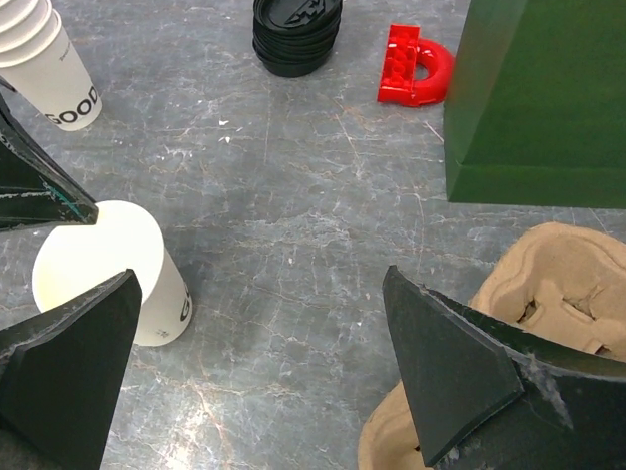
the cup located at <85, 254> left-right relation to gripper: Left.
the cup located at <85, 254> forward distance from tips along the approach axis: 3.5in.
